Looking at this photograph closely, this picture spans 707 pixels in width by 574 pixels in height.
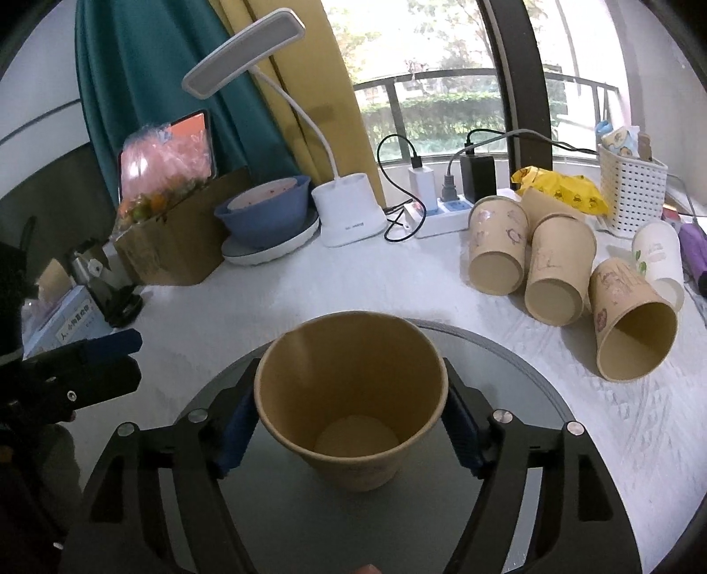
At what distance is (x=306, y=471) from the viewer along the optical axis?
143mm

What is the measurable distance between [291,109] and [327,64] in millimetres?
93

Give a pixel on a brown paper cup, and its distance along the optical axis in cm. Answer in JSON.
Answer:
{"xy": [354, 406], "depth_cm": 14.6}

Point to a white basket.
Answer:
(630, 194)

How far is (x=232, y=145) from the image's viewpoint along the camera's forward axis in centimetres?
45.9

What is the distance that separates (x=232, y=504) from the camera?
4.93 inches

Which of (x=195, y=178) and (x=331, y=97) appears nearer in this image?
(x=331, y=97)

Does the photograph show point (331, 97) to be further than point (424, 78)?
No

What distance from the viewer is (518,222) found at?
8.68 inches

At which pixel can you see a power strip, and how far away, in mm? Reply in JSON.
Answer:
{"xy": [442, 212], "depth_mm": 340}

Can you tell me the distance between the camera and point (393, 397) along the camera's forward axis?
0.130 m

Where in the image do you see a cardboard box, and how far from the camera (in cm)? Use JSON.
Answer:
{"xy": [177, 234], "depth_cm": 35.0}

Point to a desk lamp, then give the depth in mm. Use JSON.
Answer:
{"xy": [345, 212], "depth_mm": 401}

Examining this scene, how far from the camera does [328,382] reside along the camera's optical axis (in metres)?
0.134

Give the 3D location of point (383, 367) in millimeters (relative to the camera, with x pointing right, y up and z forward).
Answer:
(16, -38, 127)

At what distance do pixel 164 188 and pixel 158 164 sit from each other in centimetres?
7.6

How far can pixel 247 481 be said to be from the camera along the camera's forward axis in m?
0.140

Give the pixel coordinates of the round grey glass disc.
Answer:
[522, 375]

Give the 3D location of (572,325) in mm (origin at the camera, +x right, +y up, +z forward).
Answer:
(188, -31, 172)

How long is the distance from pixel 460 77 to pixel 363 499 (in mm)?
2016

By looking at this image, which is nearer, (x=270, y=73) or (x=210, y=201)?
(x=270, y=73)

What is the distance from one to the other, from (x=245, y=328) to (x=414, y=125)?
6.102ft

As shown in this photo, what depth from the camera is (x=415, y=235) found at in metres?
0.353
